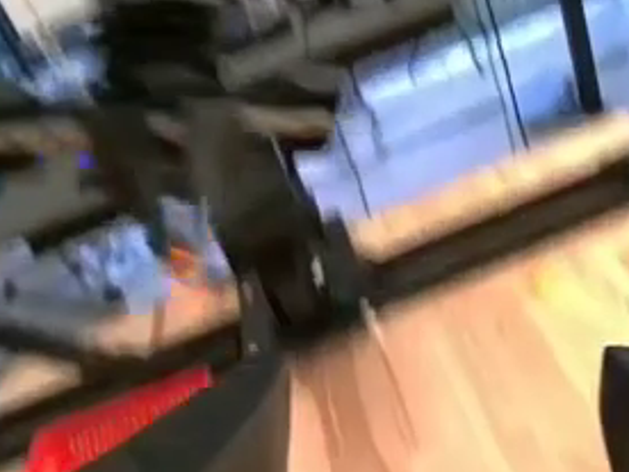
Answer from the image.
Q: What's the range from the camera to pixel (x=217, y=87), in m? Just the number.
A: 0.37
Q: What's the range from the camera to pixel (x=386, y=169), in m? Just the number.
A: 2.87
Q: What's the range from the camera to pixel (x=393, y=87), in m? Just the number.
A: 3.57
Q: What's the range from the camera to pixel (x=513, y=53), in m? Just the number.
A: 3.40
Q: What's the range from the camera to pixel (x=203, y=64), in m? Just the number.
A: 0.37
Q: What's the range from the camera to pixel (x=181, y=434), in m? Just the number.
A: 0.08
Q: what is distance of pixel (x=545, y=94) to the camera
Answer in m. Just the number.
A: 2.93
